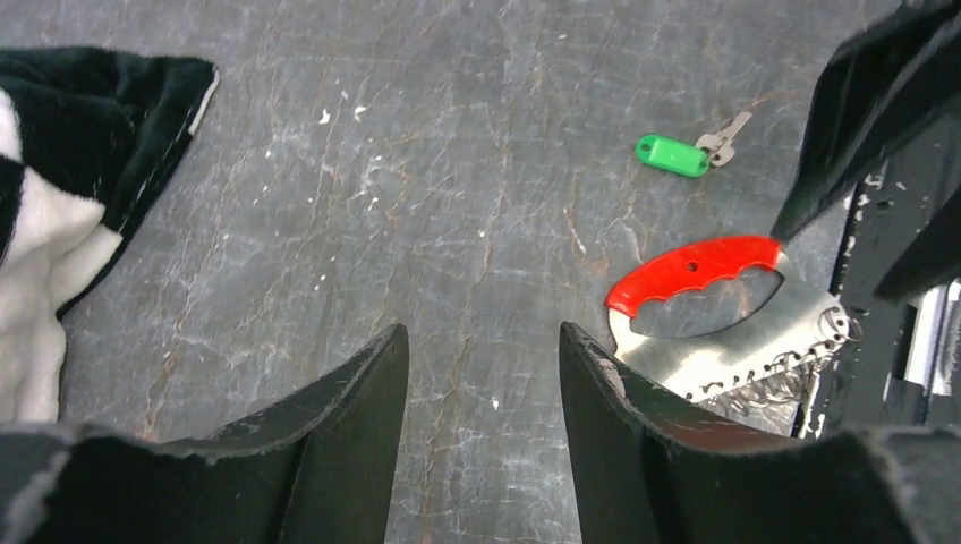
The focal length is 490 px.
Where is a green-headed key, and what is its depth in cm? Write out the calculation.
Location: (665, 153)
Opposite edges: (636, 144), (709, 167)
Apparent size = √((709 − 636)² + (167 − 144)²) = 77 px
Actual size ≈ 5.0 cm
Distance from the camera = focal length × actual size / apparent size = 490 × 5.0 / 77 = 31.8 cm
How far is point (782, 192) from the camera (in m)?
0.322
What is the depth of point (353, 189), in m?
0.325
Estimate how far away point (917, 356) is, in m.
0.287
